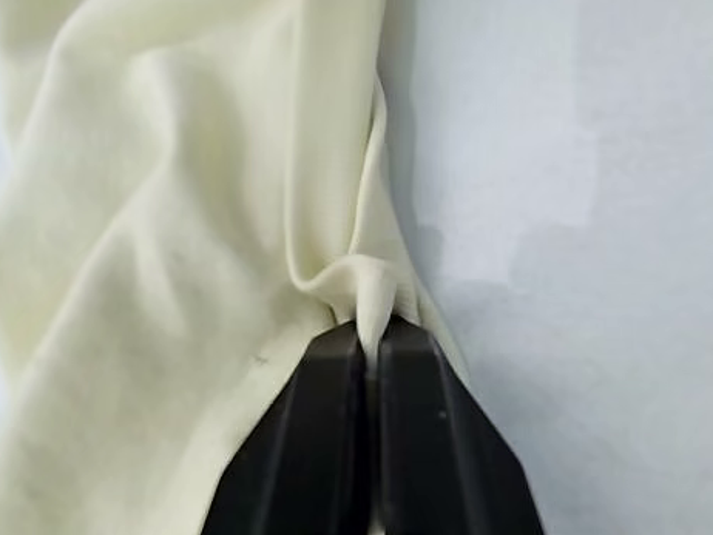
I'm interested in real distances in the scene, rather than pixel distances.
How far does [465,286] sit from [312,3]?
0.202ft

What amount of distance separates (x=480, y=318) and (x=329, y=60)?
0.187 ft

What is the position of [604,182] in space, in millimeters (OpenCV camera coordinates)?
(41, -14, 76)

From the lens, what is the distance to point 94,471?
9.6cm

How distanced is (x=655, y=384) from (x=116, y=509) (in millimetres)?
103

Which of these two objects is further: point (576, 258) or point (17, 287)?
point (17, 287)

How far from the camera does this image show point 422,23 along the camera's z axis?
0.324 feet

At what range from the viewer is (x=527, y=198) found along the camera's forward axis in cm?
8.3

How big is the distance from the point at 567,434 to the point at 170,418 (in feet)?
0.254

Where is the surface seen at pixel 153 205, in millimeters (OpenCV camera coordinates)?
(-41, -12, 104)

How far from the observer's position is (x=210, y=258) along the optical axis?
99 millimetres

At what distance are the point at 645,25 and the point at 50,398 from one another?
0.427ft

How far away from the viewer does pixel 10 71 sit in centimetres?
14.2

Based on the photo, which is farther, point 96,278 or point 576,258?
point 96,278

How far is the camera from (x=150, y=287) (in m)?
0.100

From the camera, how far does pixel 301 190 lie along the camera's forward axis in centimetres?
9.6

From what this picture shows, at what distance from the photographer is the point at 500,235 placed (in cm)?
8.5

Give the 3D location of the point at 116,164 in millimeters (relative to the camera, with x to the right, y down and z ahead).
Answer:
(-54, -23, 118)

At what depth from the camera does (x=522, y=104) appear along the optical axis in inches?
3.38

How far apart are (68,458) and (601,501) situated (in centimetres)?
10.2

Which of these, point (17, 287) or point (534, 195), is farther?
point (17, 287)
